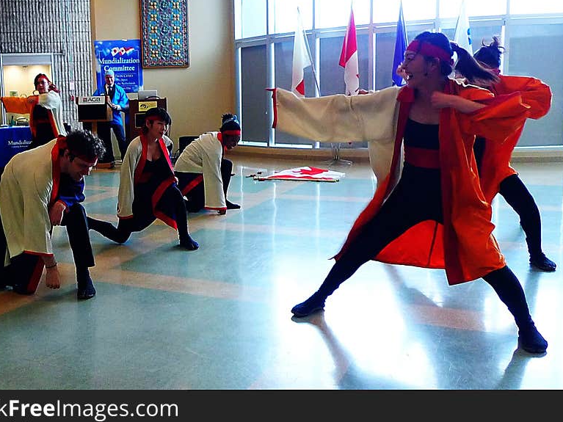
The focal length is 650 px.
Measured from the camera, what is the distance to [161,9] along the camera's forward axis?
1213cm

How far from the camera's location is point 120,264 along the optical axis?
169 inches

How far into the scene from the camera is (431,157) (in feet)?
9.49

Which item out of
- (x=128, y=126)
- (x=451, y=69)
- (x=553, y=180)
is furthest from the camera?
(x=128, y=126)

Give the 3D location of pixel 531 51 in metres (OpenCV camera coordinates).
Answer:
(3.97, -2.54, 10.35)

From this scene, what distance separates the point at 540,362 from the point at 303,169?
6.53 metres

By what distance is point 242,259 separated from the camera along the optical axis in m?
4.33

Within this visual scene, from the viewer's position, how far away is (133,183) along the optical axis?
4.79 m

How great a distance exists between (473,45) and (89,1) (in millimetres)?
7116

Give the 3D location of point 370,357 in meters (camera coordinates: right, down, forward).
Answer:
(0.37, 0.61, 2.68)

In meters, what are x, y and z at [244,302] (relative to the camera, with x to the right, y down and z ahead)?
(-0.20, 0.48, 3.43)

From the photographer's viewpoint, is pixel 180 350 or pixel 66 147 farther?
pixel 66 147

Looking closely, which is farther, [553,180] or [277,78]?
[277,78]

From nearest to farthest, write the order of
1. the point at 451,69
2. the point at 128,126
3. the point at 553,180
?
the point at 451,69
the point at 553,180
the point at 128,126

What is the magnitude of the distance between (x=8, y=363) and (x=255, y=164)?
26.7 ft

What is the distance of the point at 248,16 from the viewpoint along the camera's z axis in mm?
12345

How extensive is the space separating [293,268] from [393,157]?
1.27 metres

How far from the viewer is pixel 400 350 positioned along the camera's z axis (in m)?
2.75

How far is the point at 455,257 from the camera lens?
2.87 m

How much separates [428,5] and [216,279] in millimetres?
8169

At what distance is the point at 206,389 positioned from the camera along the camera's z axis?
2367mm

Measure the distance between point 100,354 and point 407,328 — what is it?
4.56 ft

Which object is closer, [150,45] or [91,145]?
[91,145]
